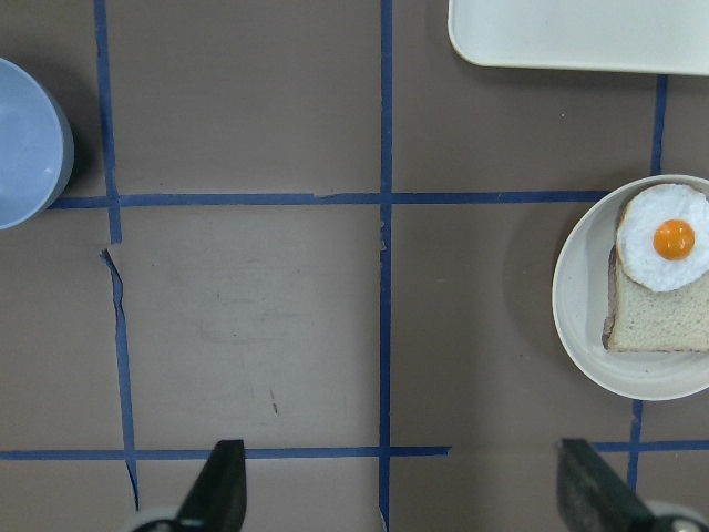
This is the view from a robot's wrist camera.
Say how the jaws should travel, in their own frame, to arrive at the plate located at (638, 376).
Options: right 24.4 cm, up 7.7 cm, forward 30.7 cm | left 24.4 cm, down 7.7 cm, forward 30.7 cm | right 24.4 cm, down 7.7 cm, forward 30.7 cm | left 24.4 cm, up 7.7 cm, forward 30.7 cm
right 24.4 cm, down 7.7 cm, forward 30.7 cm
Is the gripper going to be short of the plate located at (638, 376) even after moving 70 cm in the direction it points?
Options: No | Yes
No
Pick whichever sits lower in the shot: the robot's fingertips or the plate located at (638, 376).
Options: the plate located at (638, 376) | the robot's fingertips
the robot's fingertips
